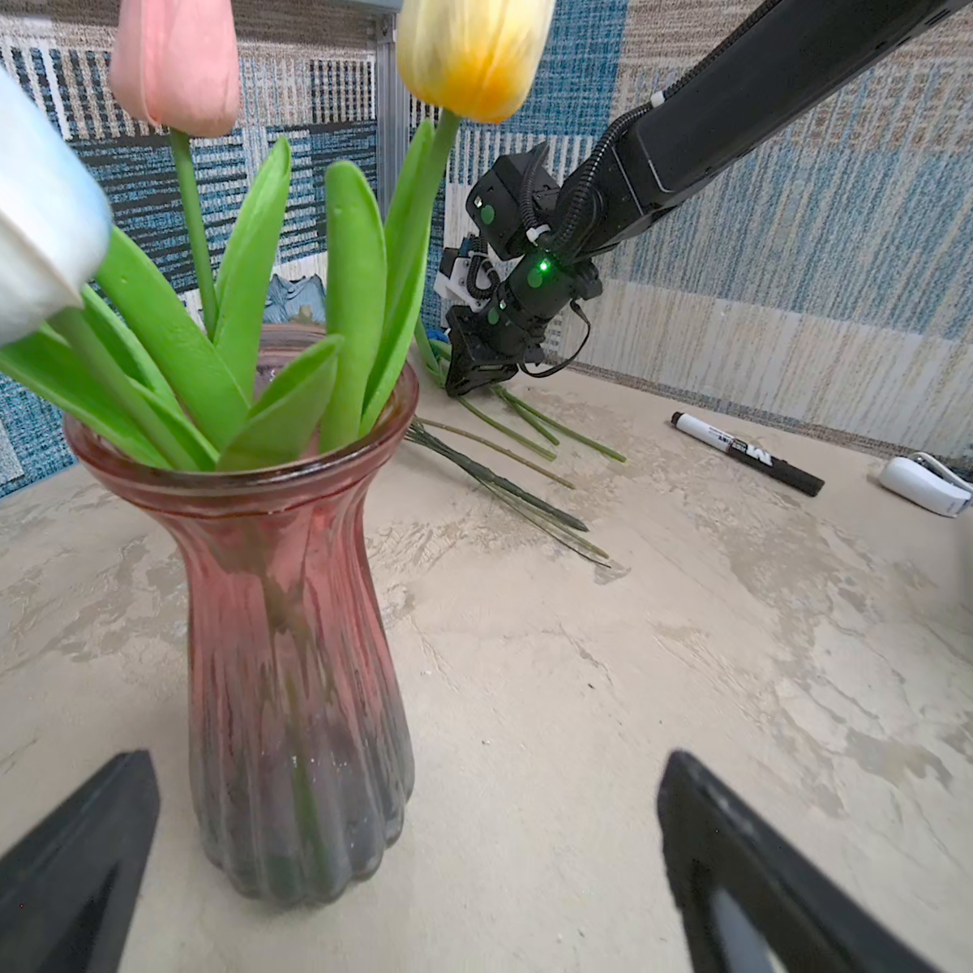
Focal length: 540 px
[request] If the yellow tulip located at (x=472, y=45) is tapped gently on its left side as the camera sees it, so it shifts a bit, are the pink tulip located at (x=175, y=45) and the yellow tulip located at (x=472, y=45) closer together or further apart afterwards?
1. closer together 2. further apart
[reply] 2
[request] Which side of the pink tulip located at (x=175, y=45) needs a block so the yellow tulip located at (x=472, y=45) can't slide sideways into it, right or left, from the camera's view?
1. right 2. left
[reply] 1
